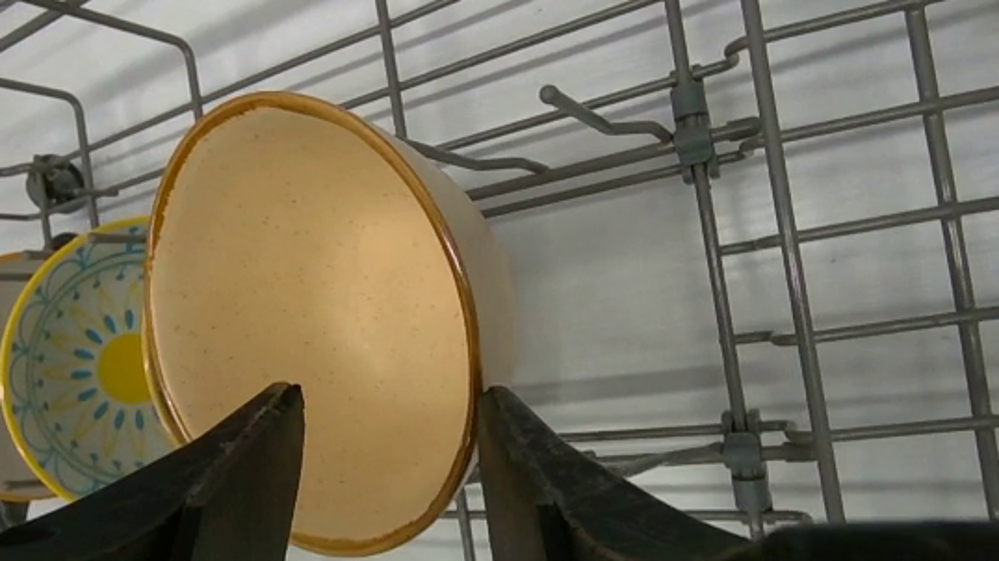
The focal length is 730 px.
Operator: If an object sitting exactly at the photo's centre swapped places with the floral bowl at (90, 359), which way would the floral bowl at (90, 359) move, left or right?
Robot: Right.
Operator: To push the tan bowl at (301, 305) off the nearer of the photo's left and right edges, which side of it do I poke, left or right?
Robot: Right.
